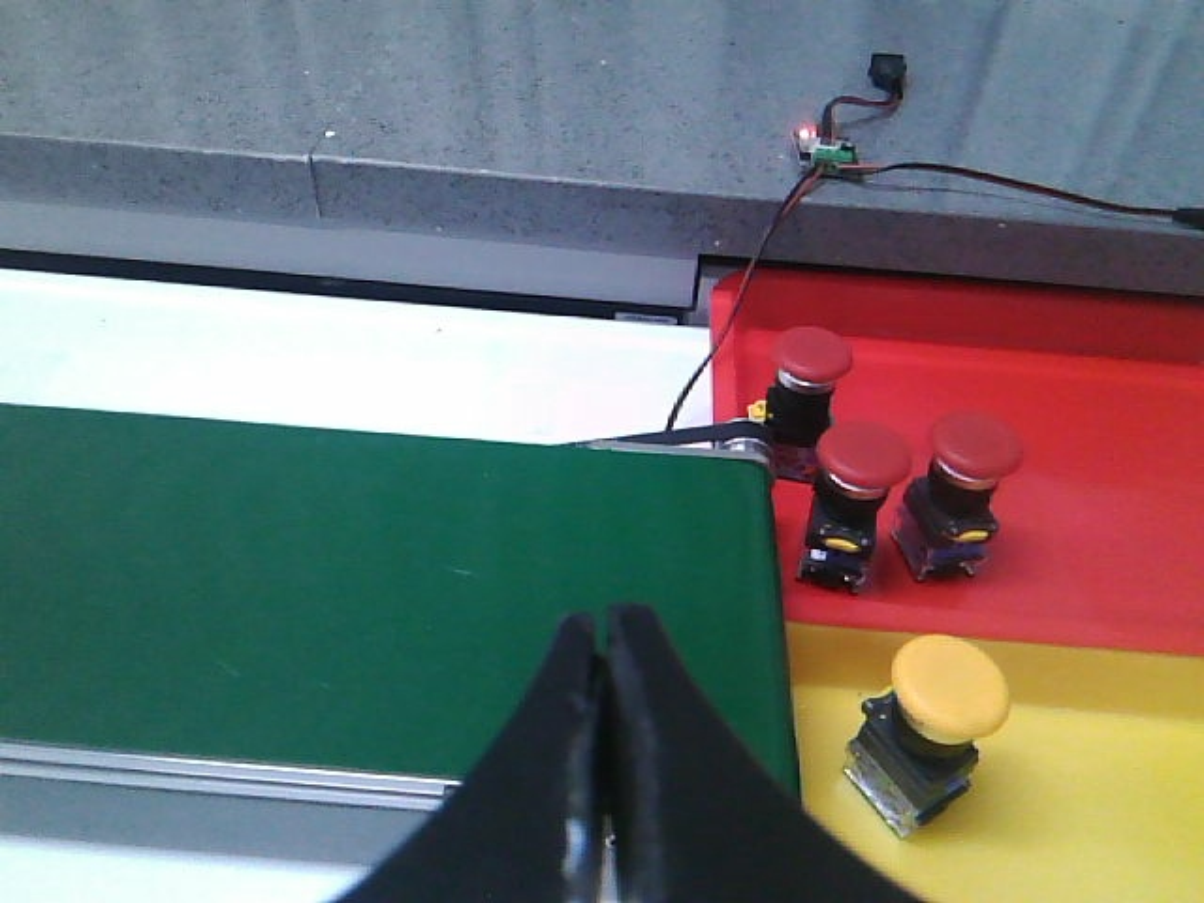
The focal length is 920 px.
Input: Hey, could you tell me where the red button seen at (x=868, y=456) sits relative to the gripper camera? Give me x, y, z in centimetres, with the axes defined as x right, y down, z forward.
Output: (11.2, 1.1, 38.2)
